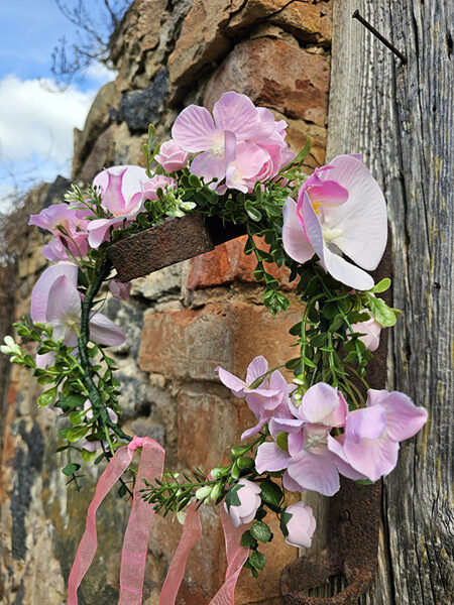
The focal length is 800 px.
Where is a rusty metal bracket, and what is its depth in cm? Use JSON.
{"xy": [350, 496], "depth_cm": 62.1}
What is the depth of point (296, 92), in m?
0.73
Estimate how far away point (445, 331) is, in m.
0.59
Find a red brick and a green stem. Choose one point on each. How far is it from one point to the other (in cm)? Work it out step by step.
Red brick: pixel (214, 340), depth ~ 73.2 cm
Green stem: pixel (86, 358), depth ~ 64.6 cm
Offset across the image ~ 10.3 cm
Depth offset = 73.2 - 64.6 = 8.6 cm
Straight-line distance = sqrt(offset across the image**2 + depth offset**2) = sqrt(10.3**2 + 8.6**2) = 13.4 cm
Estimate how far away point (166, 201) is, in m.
0.59
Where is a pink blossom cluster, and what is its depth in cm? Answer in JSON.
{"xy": [323, 431], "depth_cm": 49.3}
